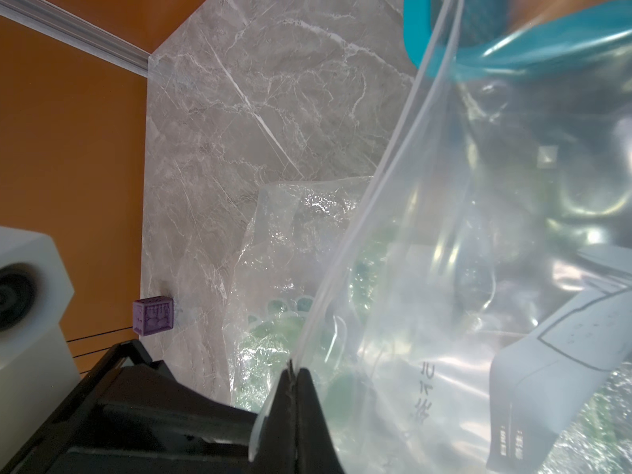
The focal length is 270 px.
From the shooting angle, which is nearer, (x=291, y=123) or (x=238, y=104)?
(x=291, y=123)

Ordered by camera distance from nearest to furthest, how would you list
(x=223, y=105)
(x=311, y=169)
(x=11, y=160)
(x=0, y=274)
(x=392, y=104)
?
(x=0, y=274), (x=392, y=104), (x=311, y=169), (x=223, y=105), (x=11, y=160)

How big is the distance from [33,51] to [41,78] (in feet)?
0.15

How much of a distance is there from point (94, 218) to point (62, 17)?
385 millimetres

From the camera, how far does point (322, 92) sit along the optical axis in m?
0.30

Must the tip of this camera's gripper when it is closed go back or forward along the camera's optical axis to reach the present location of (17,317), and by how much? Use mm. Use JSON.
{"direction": "back", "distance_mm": 18}

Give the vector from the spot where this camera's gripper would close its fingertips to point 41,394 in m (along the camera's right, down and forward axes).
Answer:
(-0.103, 0.010, 0.003)

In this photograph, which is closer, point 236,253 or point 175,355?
point 236,253

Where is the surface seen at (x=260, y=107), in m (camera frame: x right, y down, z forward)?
(-0.080, -0.170, 0.365)

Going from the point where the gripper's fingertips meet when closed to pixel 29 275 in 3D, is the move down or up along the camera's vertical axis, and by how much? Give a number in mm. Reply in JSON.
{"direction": "up", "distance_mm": 37}

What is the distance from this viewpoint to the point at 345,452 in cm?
25.4

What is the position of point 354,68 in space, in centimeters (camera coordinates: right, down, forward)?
(3.9, -16.6, 28.0)

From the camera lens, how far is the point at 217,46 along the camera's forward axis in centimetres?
43.0

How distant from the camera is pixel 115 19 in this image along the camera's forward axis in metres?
0.52

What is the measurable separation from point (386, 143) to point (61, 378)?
0.889 feet

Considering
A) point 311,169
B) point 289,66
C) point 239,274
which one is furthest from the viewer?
point 239,274

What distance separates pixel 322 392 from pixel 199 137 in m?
0.42

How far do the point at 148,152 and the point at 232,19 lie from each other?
35.0 centimetres

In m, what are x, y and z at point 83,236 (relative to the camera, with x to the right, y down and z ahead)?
(-0.517, -0.002, 0.551)

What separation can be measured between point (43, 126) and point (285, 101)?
539 mm

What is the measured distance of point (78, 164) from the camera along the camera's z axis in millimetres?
538

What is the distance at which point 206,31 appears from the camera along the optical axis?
44.9cm

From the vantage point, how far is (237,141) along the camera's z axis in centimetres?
39.4

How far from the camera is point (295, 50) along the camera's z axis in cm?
32.8

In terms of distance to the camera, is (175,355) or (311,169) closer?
(311,169)

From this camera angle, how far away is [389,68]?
25.8cm

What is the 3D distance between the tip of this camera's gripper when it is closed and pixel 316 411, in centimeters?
2.3
